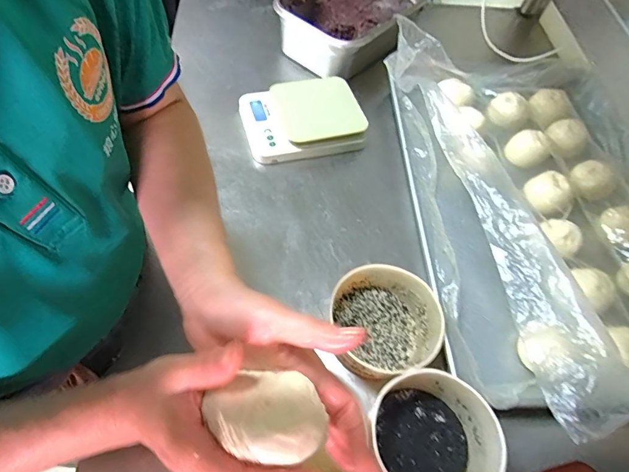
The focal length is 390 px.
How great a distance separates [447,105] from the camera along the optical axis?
1.953ft

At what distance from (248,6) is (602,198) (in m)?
0.789

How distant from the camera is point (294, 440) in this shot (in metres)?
0.200

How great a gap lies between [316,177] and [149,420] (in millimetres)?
477

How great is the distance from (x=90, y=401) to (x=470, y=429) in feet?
1.287

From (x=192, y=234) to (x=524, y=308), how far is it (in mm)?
355

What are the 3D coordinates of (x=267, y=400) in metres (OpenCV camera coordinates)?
(-0.027, 0.094, 0.215)

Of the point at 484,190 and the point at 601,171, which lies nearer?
the point at 484,190

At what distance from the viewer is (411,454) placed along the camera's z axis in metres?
0.429

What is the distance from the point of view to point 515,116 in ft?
2.422

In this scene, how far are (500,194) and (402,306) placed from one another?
0.585 feet

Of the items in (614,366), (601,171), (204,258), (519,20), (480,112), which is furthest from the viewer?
(519,20)

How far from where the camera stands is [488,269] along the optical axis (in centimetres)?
58.9

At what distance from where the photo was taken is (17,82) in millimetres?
187

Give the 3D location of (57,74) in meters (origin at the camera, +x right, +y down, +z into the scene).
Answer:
(-0.138, -0.085, 0.205)

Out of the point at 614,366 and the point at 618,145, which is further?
the point at 618,145

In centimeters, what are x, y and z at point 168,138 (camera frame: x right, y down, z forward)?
(-12.7, -8.3, 33.6)

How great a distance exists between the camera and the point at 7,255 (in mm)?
204

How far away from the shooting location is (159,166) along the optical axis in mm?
329

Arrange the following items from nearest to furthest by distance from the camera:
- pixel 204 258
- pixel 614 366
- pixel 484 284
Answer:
pixel 204 258, pixel 614 366, pixel 484 284

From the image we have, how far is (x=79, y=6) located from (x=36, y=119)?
0.070 metres

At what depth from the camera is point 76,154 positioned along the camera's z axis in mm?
223

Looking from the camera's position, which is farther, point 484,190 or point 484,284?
point 484,284
